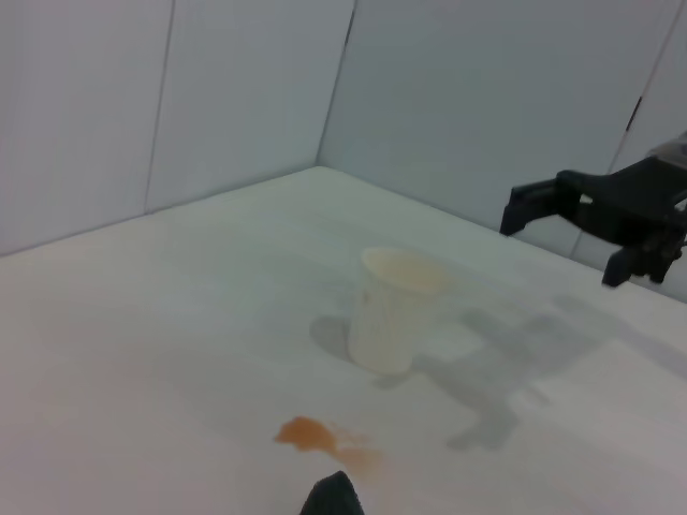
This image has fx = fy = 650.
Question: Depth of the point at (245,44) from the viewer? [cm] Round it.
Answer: Approximately 69 centimeters.

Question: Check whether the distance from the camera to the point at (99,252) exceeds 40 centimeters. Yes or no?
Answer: yes

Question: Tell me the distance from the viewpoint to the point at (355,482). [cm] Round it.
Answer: That's 39 centimeters.

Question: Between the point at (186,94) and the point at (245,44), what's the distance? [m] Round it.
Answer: Somewhere around 0.10 meters.

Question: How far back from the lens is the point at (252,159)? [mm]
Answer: Somewhere near 806 millimeters.

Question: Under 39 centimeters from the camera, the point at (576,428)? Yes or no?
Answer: no

